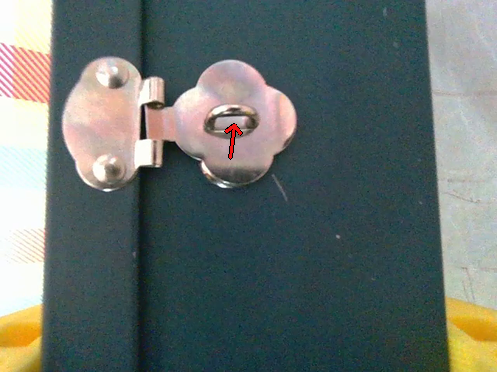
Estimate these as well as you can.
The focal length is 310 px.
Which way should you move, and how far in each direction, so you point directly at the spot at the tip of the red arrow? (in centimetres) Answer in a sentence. The lateral and vertical move bringing the gripper in line with the spot at the tip of the red arrow is 0.4 cm left and 5.7 cm up.
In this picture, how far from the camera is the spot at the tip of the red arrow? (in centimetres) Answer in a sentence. The camera sees the spot at the tip of the red arrow at a depth of 6.0 cm.
